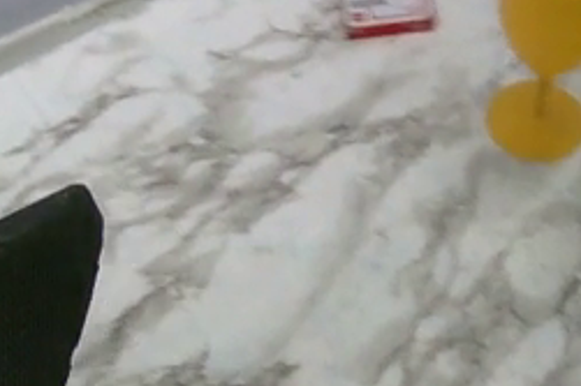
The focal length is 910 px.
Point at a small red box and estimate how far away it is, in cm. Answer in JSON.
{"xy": [383, 10], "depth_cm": 72.0}
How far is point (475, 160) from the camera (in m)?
0.643
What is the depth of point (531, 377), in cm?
54.2
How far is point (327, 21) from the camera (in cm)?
72.4
